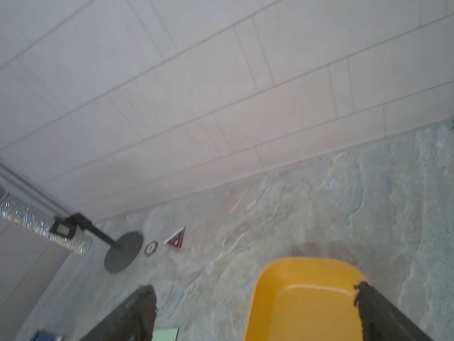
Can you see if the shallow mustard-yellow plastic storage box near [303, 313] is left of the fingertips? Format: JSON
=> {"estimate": false}
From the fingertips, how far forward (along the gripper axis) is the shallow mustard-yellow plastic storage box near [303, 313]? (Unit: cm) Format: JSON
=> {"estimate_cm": 15.4}
